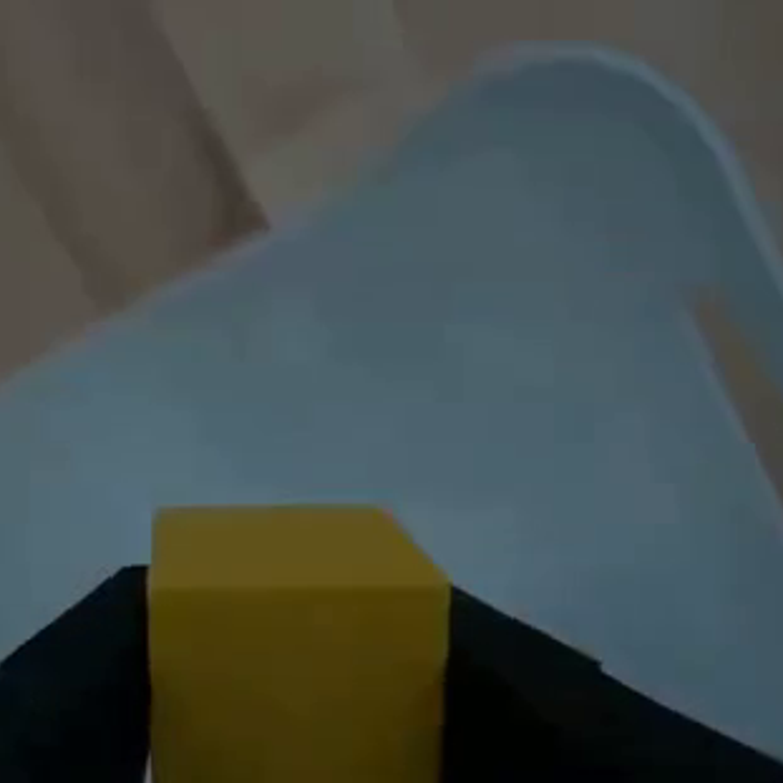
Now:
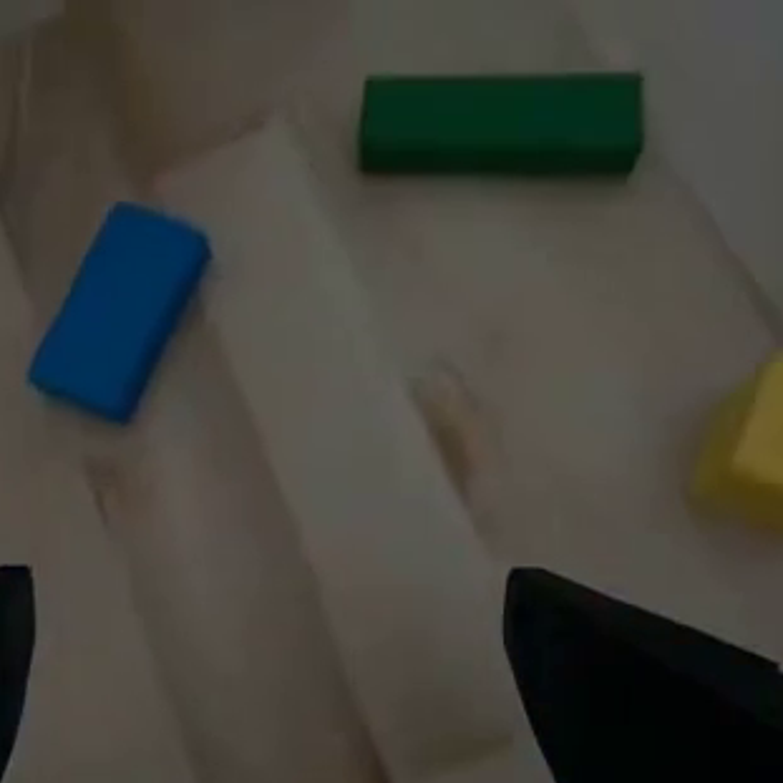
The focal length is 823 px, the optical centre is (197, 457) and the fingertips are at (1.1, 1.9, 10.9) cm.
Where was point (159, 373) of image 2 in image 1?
out of view
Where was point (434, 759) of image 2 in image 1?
[275, 133]
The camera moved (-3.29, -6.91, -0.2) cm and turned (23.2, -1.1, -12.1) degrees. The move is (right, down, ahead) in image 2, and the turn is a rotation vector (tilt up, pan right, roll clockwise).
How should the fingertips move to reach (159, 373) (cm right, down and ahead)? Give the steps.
Same point in image 1: out of view, so can't triangulate
Depth by eye ≈ 24.4 cm
Right of the camera = (x − centre x) × depth / focal length = (159 − 197) × 24.4 / 823 = -1.1 cm
Down from the camera = (y − centre y) × depth / focal length = (373 − 457) × 24.4 / 823 = -2.5 cm
Offset = (right, down, depth) − fingertips = (-1.1, -2.5, 24.4) − (1.1, 1.9, 10.9) = (-2.2, -4.4, 13.5) cm
Is that point where the fingertips would close? no
